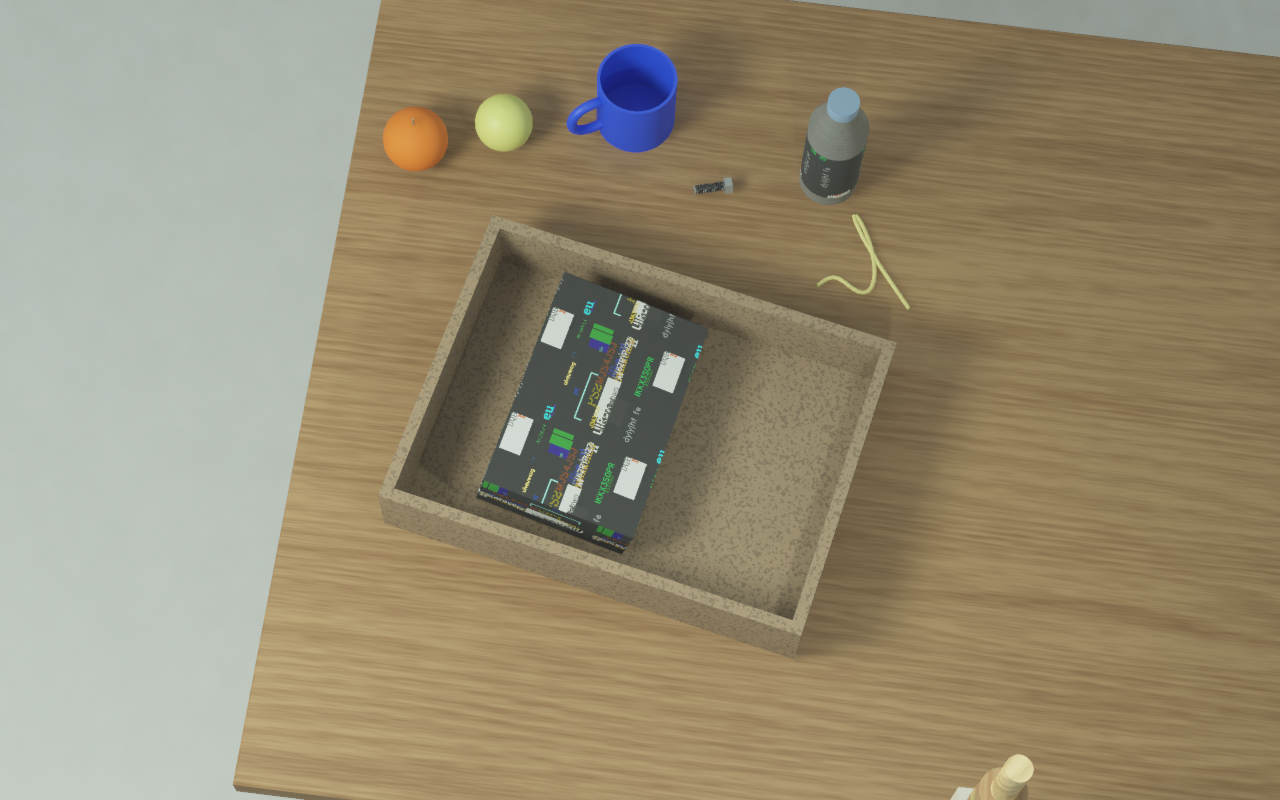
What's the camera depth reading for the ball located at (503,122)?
Around 2.31 m.
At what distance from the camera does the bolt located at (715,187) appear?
Around 2.34 m.
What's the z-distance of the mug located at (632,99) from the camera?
Around 2.38 m.
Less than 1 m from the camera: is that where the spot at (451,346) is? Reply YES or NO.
NO.
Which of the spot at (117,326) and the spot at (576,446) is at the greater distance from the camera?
The spot at (117,326).
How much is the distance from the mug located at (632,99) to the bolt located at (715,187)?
Around 0.13 m.
